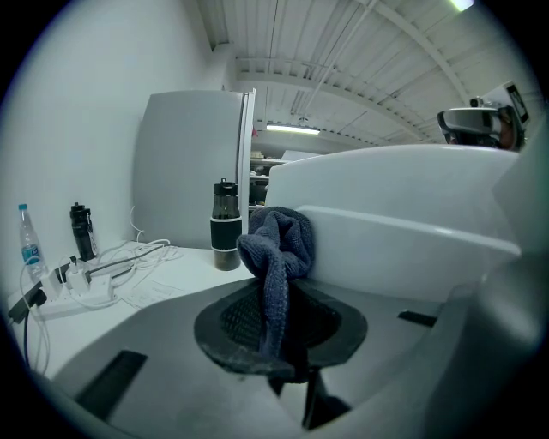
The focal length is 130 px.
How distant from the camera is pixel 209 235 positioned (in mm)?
546

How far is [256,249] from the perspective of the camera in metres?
0.09

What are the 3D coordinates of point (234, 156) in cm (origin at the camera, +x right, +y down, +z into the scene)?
(-17.8, -25.6, 52.8)

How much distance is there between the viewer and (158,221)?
0.47 metres

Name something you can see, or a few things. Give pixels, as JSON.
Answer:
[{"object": "blue cloth", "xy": [276, 244]}]

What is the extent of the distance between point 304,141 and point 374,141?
7.220 ft

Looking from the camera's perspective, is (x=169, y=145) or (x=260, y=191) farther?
(x=260, y=191)

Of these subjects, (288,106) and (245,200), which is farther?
(288,106)

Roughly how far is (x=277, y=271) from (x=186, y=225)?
0.58 meters

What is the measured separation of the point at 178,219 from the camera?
0.50m

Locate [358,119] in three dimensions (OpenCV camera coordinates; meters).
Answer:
(1.931, -2.198, 2.283)

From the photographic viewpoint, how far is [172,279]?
10.82 inches

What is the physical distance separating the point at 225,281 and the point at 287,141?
3.78m

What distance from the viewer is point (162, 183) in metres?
0.45

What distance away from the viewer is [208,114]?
0.46 meters

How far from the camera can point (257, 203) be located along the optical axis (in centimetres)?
286.2

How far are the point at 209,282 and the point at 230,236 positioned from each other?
0.452 ft

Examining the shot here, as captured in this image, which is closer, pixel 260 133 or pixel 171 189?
pixel 171 189
